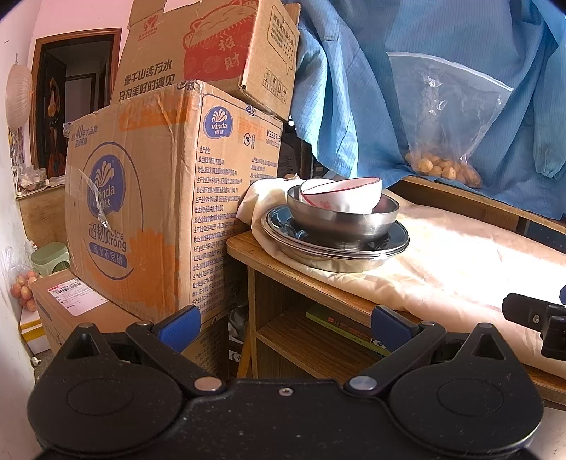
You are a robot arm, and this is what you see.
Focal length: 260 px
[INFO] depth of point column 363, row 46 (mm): 390
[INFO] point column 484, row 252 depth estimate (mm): 311
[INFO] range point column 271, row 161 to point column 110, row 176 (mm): 229
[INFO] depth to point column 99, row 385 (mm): 49
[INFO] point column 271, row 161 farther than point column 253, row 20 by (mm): 138
